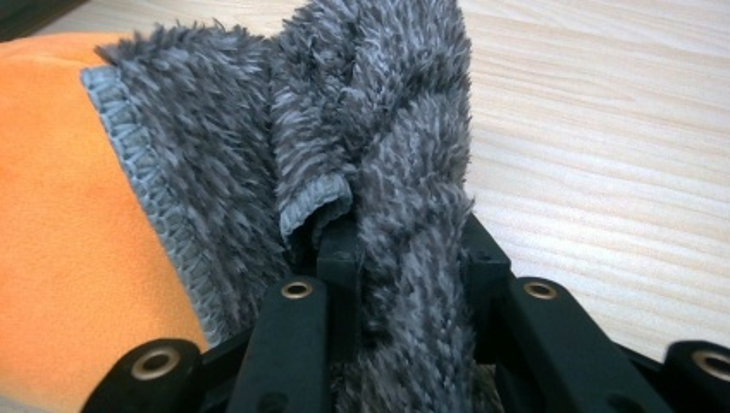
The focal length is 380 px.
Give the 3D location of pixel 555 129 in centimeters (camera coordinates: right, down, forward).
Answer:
(10.6, -4.2, 20.7)

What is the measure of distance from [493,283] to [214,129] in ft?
0.246

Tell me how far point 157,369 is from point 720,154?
26.5 centimetres

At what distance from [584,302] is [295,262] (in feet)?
0.444

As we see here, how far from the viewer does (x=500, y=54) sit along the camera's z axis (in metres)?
0.237

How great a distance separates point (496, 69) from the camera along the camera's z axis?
0.230 meters

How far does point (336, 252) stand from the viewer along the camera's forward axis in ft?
0.249

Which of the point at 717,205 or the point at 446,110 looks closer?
the point at 446,110

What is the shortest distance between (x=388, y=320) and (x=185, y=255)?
0.053m

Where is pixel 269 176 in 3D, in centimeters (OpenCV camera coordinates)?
(-2.4, -0.8, 9.6)

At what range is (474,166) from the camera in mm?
197

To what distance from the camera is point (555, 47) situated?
238 mm

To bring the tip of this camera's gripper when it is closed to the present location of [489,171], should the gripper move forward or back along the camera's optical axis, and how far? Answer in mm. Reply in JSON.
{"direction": "forward", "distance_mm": 83}

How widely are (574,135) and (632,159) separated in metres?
0.031

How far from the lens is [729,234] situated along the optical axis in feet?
0.573

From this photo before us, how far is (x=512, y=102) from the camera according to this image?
217 millimetres

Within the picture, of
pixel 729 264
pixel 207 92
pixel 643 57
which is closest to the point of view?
pixel 207 92

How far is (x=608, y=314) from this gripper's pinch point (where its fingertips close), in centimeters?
11.4

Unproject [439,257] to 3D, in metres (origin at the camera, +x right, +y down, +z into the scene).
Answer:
(0.015, 0.010, 0.076)

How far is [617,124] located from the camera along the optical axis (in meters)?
0.207

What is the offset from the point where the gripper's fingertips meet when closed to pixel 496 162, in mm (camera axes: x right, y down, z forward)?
(61, -30, 86)

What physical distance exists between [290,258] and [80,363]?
0.286 feet

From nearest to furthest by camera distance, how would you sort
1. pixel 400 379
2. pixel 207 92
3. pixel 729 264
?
pixel 400 379
pixel 207 92
pixel 729 264

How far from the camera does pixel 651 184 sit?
7.43 inches

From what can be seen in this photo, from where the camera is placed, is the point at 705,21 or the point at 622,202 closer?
the point at 622,202

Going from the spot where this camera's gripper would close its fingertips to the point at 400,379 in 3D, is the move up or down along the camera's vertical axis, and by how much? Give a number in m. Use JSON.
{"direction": "down", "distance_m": 0.027}

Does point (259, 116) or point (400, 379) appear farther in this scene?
point (259, 116)
